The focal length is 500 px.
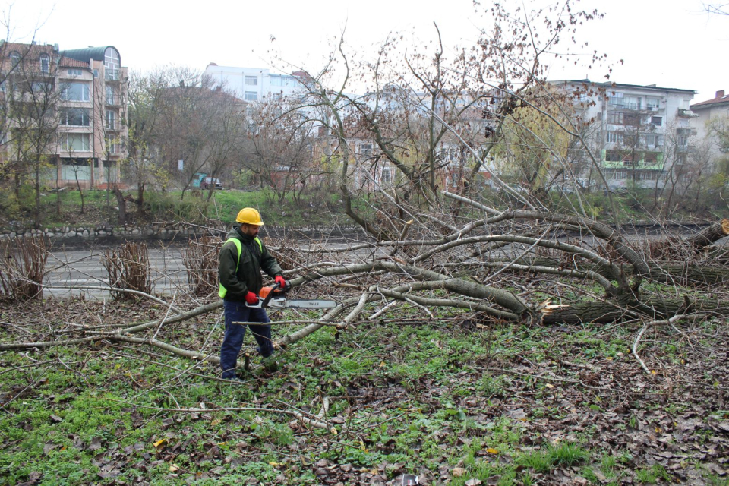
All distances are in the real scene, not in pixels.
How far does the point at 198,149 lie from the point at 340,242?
19.7 metres

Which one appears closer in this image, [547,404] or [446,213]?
[547,404]

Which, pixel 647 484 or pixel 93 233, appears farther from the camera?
pixel 93 233

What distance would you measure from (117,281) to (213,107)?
26.4 metres

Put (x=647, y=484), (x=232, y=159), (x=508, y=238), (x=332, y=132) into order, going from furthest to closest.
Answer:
1. (x=232, y=159)
2. (x=332, y=132)
3. (x=508, y=238)
4. (x=647, y=484)

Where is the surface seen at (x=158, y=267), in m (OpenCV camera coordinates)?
(-5.45, 0.65, 13.32)

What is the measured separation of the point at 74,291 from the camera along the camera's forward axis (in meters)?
10.5

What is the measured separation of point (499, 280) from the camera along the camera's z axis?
23.2 ft

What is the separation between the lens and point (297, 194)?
2336 cm

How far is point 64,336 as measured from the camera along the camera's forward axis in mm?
6090

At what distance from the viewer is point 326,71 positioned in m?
12.3

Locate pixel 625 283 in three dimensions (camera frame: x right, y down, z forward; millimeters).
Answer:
(3171, 494, 6125)

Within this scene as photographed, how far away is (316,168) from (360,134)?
58.1 inches

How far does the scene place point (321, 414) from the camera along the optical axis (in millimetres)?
4176

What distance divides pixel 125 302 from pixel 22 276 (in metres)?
1.71

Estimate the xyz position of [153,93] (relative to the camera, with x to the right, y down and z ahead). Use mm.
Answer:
(-12332, -8777, 29484)

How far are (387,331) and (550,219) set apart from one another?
2522mm

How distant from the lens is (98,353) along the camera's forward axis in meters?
5.79

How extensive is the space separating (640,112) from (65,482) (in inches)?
2066

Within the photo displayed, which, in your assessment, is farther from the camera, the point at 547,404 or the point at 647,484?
the point at 547,404

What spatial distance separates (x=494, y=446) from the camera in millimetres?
3449

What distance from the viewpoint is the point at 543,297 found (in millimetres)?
7352

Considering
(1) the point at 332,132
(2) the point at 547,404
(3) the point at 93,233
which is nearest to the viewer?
(2) the point at 547,404
